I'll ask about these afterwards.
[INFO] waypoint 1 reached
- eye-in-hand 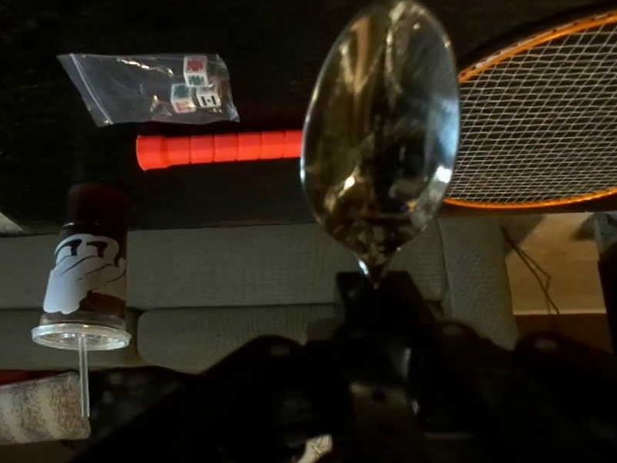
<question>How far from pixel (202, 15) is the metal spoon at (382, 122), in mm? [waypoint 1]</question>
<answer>246mm.</answer>
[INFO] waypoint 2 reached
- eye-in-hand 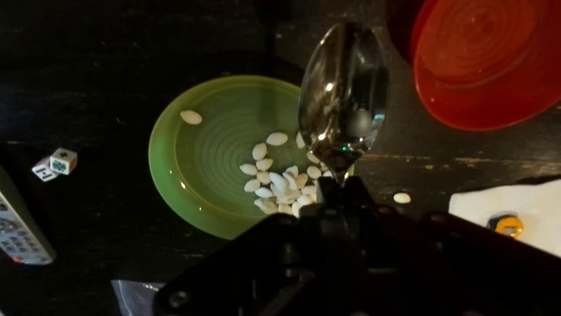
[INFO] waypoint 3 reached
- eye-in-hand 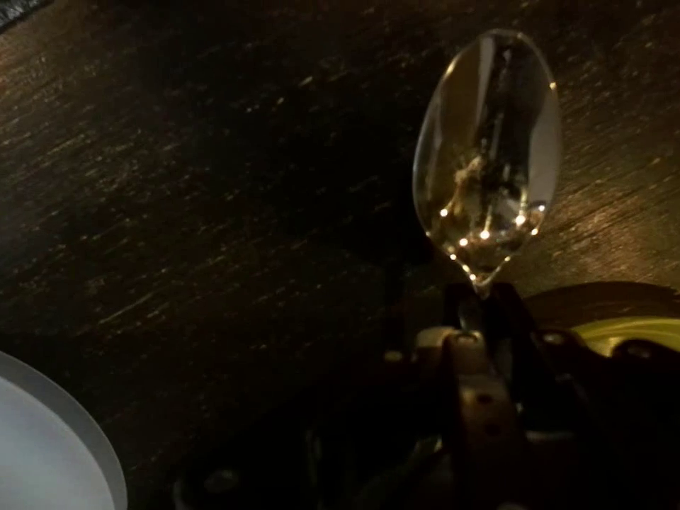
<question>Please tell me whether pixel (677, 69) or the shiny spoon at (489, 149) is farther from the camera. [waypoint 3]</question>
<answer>Pixel (677, 69).</answer>
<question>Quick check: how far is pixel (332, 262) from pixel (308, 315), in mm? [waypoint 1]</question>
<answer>153mm.</answer>
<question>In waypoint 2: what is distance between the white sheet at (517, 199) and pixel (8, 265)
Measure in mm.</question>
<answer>599mm.</answer>
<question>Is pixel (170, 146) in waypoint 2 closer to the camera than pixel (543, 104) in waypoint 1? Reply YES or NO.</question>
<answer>YES.</answer>
